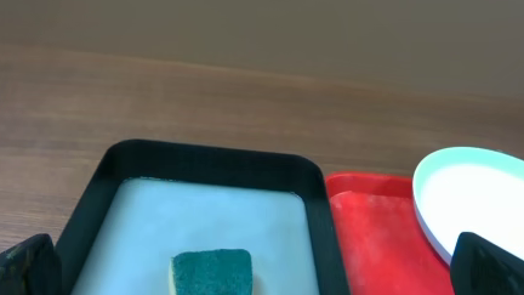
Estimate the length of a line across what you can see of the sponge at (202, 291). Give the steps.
Real span ≈ 5.1 cm
Edge pixels: (170, 291), (251, 291)
Span in pixels = 251 - 170 = 81 px
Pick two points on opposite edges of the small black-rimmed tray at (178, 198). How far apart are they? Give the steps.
Real span ≈ 18.8 cm
Edge pixels: (60, 236), (335, 236)
Span in pixels = 335 - 60 = 275 px
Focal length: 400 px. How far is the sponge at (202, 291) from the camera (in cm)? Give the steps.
Distance = focal length * real span / span in pixels = 400 * 5.1 / 81 = 25.2 cm
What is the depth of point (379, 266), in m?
0.311
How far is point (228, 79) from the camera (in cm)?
58.0
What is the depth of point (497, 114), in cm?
59.0
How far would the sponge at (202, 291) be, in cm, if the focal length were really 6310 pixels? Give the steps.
Distance = focal length * real span / span in pixels = 6310 * 5.1 / 81 = 397.3 cm
